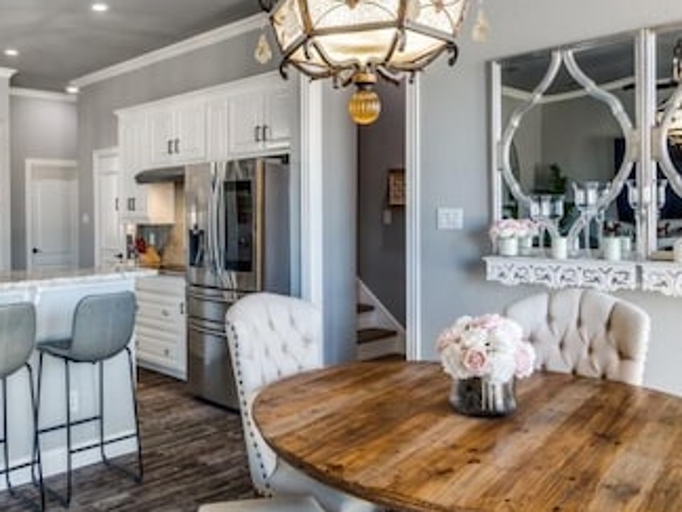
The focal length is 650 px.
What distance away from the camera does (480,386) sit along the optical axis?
205 cm

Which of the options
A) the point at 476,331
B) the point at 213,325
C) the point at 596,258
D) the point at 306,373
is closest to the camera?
the point at 476,331

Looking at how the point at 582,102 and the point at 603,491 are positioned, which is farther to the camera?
the point at 582,102

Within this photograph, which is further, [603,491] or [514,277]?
[514,277]

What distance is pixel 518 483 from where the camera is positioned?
159 centimetres

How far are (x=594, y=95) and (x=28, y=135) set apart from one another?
6338 millimetres

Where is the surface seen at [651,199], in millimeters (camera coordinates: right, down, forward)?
(1314, -263, 3171)

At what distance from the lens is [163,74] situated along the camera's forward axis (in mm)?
5956

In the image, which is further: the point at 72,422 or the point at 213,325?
the point at 213,325

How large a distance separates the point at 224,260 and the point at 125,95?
2.74 metres

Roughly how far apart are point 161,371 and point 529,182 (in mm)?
3485

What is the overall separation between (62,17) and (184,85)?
1.26 m

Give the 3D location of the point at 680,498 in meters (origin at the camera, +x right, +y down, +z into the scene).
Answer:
(0.68, 0.50, 1.57)

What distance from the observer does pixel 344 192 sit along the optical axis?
4797 millimetres

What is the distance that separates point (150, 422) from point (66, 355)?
138 cm

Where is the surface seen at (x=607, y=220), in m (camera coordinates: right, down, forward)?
(1.18, -0.18, 3.30)

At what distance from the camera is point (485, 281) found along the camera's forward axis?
143 inches

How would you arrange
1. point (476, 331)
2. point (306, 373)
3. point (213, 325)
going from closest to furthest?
point (476, 331)
point (306, 373)
point (213, 325)

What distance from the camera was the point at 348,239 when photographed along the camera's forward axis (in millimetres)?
4873

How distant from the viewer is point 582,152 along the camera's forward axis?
11.0ft

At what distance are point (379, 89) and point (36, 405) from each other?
4.10 meters

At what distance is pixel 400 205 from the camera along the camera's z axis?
20.8ft

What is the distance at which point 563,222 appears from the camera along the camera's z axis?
3399mm
